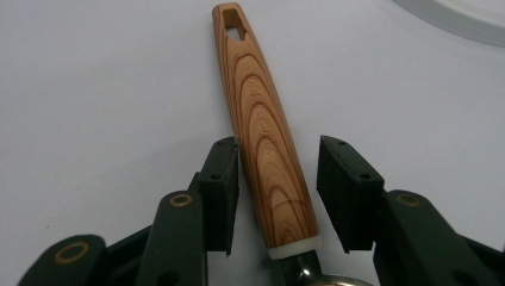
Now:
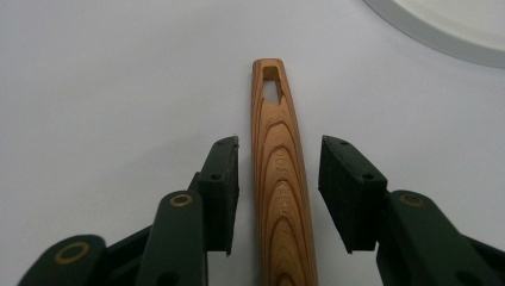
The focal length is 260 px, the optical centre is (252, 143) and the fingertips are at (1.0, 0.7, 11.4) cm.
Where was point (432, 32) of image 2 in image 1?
[428, 4]
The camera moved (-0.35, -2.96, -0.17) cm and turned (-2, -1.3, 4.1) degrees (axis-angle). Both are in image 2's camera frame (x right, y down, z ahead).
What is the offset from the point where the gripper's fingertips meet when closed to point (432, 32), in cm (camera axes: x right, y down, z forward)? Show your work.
In image 1: (428, 4)
Lens distortion: small
With the camera's turn undone = (428, 4) rotated by (2, 1.3, -4.1) degrees = (429, -23)
Disparity in y = -23 − 32 = -55 px
Pixels from centre = -23 − 143 = -166 px
Depth = (focal length × move down − pixels from centre × move ahead) ÷ disparity = (260 × (-2.96) − (-166) × (-0.17)) ÷ (-55) = (-769.6 − 28.22) ÷ (-55) = -797.82 ÷ (-55) = 14.5 cm
Right of the camera ≈ 10.2 cm
Down from the camera ≈ -6.3 cm
From the fingertips = (right, down, depth) − fingertips = (10.2, -6.3, 14.5) − (1.0, 0.7, 11.4) = (9.2, -7.0, 3.1) cm
Is that point where the fingertips would close? no
